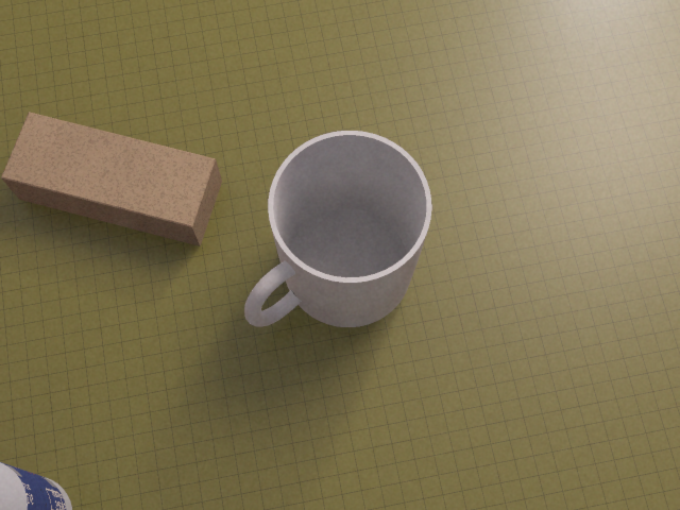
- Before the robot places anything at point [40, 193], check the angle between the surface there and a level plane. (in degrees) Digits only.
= 90
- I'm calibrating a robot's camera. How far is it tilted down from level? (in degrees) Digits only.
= 71
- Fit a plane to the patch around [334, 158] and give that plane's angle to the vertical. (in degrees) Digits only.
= 1
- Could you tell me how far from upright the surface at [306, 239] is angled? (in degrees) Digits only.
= 90
